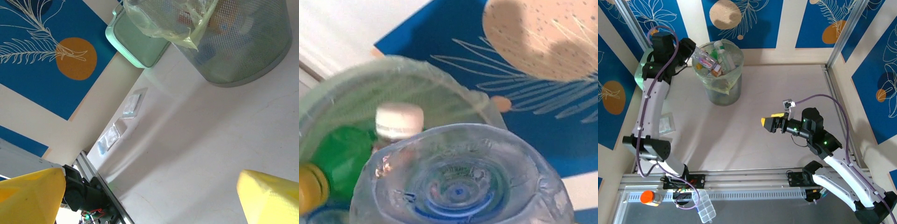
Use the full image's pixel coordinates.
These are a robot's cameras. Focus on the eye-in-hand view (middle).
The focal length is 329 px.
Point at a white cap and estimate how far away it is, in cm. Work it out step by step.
Position in the image: (399, 119)
Opposite edges: (375, 121), (423, 121)
Apparent span = 423 − 375 = 48 px
Physical span ≈ 3.2 cm
Depth = focal length × physical span / apparent span = 329 × 3.2 / 48 = 21.9 cm
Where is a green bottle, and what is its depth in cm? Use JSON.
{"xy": [352, 161], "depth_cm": 24.0}
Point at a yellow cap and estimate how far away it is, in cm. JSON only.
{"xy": [305, 190], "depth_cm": 20.4}
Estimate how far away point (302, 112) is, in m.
0.204
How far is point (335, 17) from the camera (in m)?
0.446
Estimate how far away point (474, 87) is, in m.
0.494
